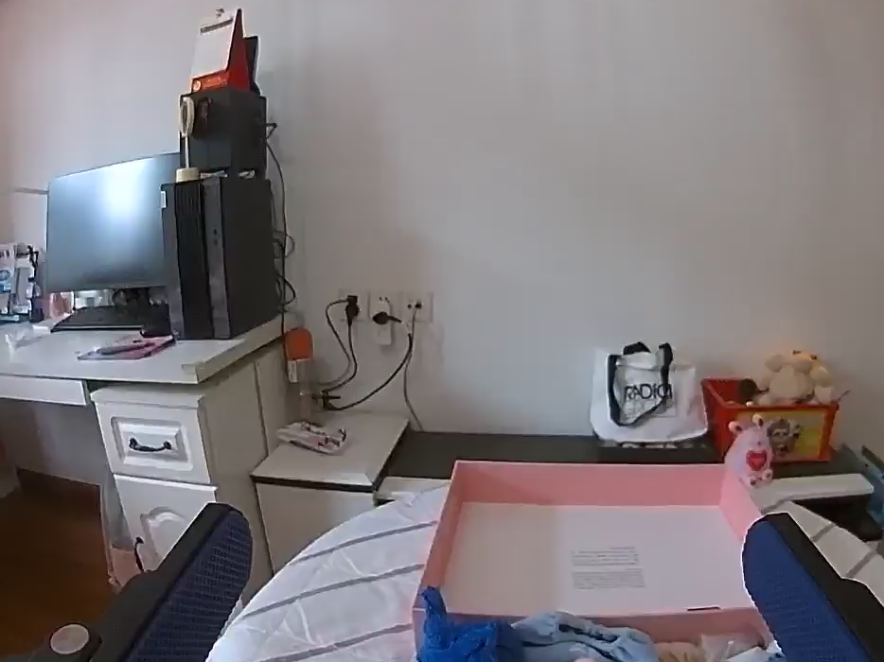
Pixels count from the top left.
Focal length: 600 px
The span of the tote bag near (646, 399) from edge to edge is 12.2 inches.
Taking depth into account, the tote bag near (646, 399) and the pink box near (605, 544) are 44.3 inches apart.
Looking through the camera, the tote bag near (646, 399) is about 63.9 inches away.
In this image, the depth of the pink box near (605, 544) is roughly 21.2 inches.
